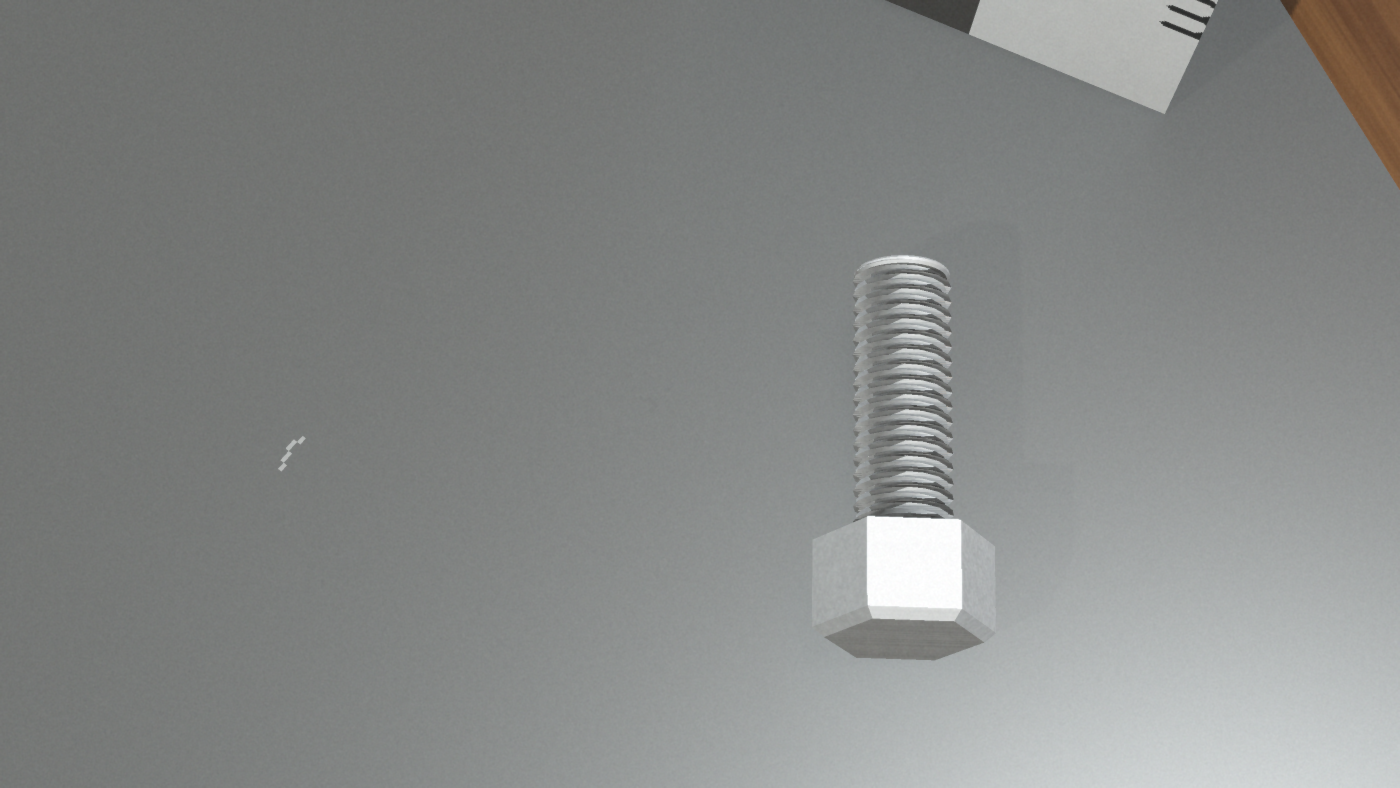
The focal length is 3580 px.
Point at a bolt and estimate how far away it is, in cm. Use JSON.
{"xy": [903, 518], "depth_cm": 55.0}
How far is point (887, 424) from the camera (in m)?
0.562
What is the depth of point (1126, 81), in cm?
59.9
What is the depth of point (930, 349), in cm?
56.6
